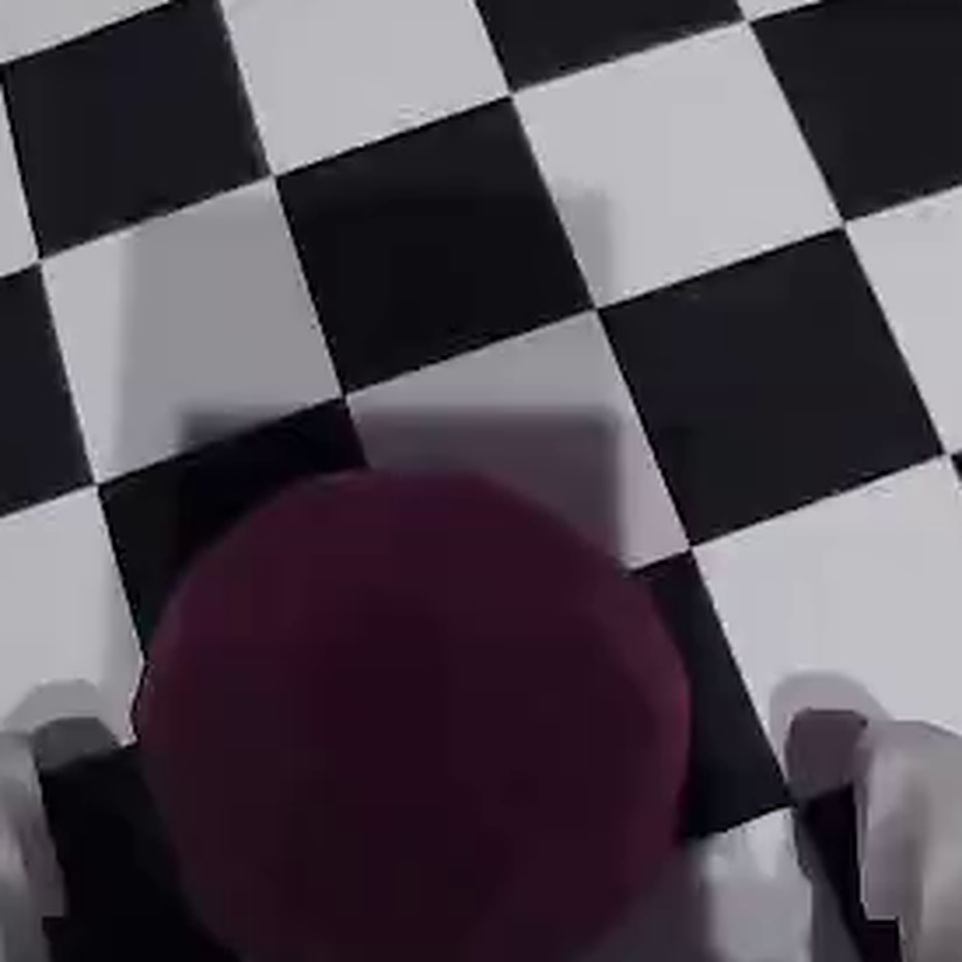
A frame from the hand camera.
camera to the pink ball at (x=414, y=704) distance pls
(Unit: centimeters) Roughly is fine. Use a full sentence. The pink ball at (x=414, y=704) sits 11 cm from the camera.
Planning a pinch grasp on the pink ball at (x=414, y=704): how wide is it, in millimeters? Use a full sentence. The true width of the pink ball at (x=414, y=704) is 32 mm.
